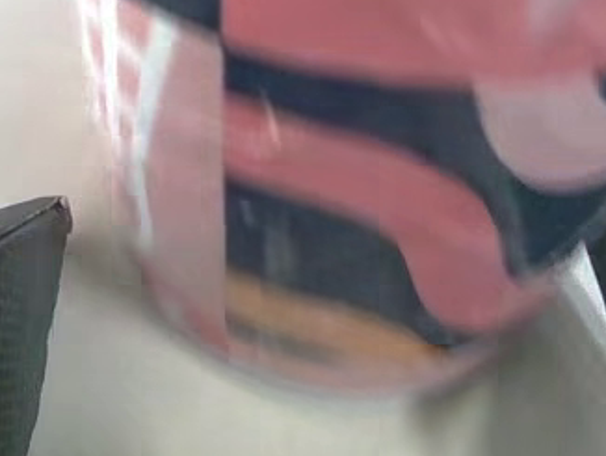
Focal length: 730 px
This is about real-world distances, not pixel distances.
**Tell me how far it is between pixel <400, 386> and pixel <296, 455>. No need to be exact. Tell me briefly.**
distance from pixel <400, 386> to pixel <296, 455> is roughly 16 millimeters

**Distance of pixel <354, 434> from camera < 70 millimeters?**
No.

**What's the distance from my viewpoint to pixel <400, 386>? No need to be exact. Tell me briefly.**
The camera is separated from pixel <400, 386> by 95 millimeters.

